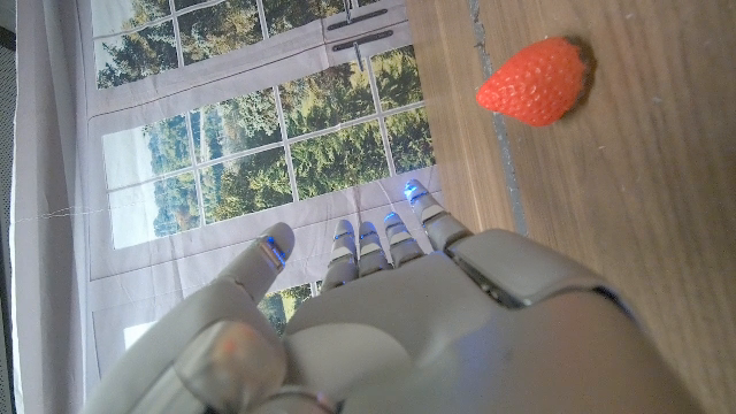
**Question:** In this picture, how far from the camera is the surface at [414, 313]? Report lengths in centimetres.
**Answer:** I'd say 6 cm.

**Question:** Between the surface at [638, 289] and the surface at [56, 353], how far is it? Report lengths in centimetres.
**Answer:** Somewhere around 85 cm.

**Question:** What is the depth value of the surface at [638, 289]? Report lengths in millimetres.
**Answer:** The surface at [638, 289] sits about 125 mm away.

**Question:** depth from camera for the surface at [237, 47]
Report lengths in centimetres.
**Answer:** Maybe 55 cm.

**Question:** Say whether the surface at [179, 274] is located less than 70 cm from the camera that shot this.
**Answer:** Yes

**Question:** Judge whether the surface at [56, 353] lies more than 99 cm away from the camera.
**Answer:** No

